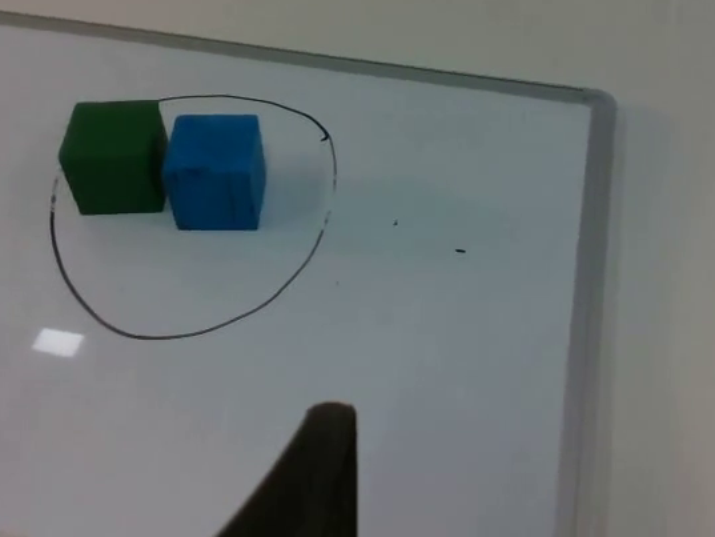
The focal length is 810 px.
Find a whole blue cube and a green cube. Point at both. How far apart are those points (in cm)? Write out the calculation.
Whole blue cube: at (213, 169), depth ≈ 45.3 cm
Green cube: at (116, 140), depth ≈ 46.9 cm
Difference across the image ≈ 6.2 cm
Depth difference = 46.9 − 45.3 = 1.6 cm
Straight-line distance = √(difference across the image² + depth difference²) = √(6.2² + 1.6²) = 6.4 cm
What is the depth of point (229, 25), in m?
0.641
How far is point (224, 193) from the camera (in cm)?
46.6
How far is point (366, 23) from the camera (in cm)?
64.5
